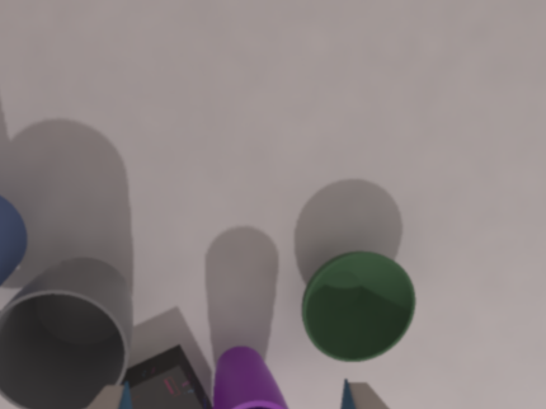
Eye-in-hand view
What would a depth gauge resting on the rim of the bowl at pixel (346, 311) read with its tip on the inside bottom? 3.7 cm
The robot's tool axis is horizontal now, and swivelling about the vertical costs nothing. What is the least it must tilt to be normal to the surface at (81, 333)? 90°
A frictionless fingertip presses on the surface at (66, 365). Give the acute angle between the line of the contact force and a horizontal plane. 6°
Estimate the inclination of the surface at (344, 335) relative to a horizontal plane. 54°
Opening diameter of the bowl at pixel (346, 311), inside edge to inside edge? 8.1 cm
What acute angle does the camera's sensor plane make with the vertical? 73°
